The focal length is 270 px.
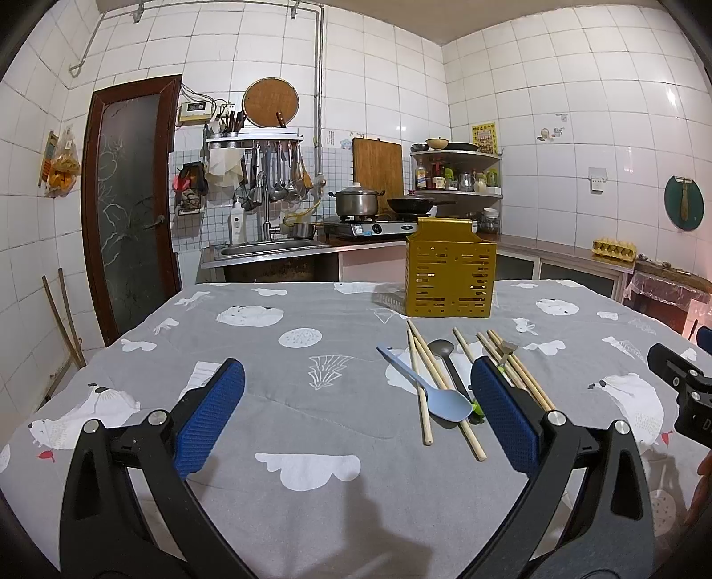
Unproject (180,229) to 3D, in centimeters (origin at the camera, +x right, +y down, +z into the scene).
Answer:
(-103.0, -31.8, 135.7)

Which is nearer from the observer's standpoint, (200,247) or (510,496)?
(510,496)

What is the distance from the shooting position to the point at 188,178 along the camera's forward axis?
1.25 m

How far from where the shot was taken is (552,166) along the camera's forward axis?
1489 mm

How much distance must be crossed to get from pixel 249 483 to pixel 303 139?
172.6 centimetres

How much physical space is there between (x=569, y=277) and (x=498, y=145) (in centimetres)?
131.9

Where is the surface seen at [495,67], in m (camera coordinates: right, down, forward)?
(1.200, -1.864, 1.579)

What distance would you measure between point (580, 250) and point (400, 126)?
1.62m

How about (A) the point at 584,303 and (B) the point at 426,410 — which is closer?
(B) the point at 426,410

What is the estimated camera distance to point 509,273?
146.2 centimetres

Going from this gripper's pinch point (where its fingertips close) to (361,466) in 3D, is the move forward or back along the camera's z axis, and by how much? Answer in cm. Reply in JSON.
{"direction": "forward", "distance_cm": 4.4}

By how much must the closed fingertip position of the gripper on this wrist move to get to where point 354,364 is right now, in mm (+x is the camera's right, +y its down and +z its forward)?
(-2, 61, 189)

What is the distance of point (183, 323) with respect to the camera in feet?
1.32

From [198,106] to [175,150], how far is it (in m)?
0.30

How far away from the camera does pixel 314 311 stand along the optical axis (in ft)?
1.58

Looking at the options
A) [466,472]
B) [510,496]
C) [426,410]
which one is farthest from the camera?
[426,410]

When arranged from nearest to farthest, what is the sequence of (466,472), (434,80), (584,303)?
(466,472), (584,303), (434,80)

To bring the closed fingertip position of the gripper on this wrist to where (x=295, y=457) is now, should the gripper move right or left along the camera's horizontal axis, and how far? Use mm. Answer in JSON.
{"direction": "left", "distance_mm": 47}

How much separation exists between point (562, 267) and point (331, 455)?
1.46 meters

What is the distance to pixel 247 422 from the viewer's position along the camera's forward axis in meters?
0.21

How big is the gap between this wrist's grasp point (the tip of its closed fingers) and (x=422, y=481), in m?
0.12

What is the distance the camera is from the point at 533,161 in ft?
5.30

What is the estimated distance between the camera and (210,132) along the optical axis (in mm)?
1236

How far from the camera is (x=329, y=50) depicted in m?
1.49

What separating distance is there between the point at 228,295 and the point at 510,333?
54.5 centimetres

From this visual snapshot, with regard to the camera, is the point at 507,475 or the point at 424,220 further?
the point at 424,220

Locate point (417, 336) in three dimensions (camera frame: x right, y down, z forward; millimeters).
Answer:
(87, 75, 380)
